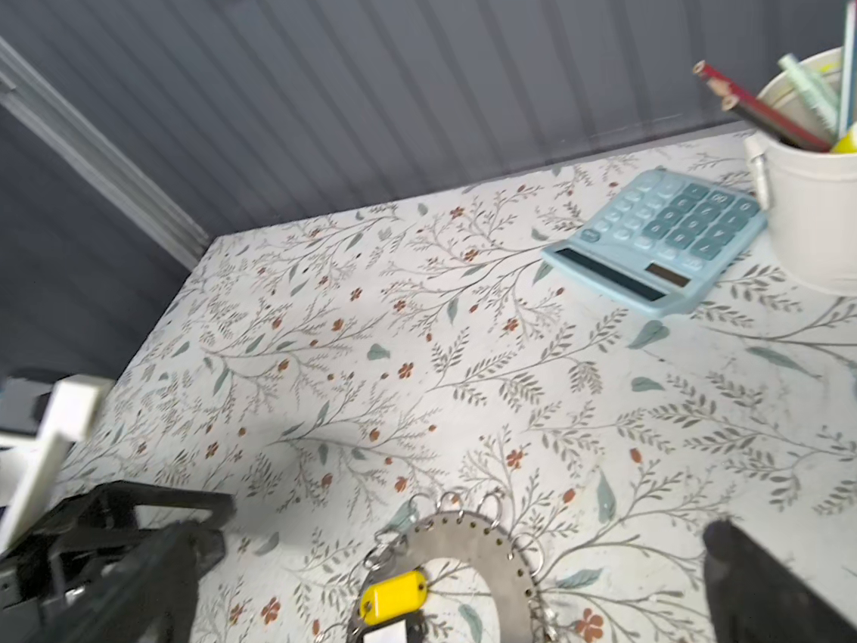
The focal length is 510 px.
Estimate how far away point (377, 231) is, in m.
0.65
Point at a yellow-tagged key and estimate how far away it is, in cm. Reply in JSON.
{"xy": [395, 597], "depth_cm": 34.1}
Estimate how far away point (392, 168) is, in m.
0.67
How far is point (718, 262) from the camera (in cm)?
36.8
